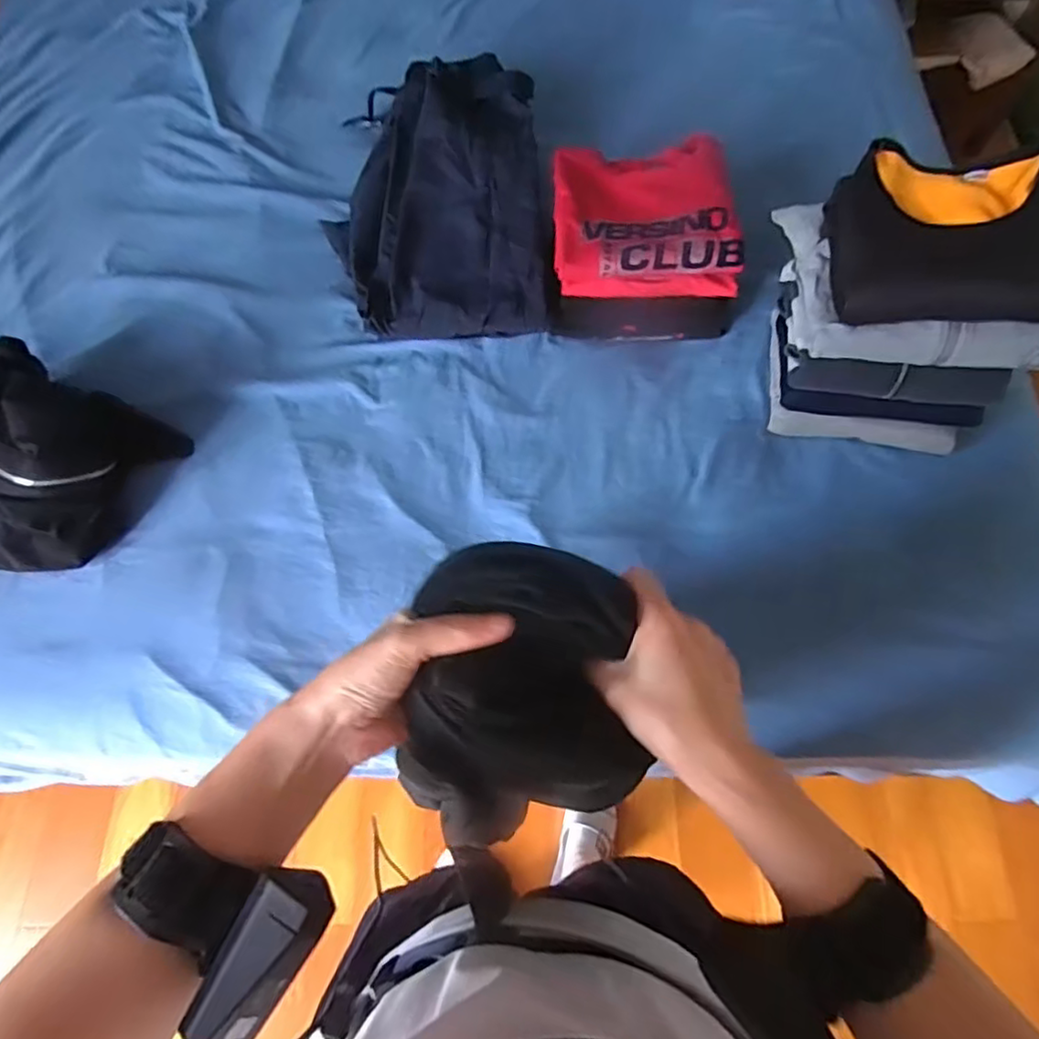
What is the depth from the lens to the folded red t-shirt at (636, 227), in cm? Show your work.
Edges: (553, 221), (740, 222)
Actual span parallel to the image plane ≈ 28.0 cm
Span in pixels = √((740 - 553)² + (222 - 221)²) = 187 px
Focal length ≈ 610 px
Depth = focal length × actual span / span in pixels = 610 × 28.0 / 187 = 91.3 cm
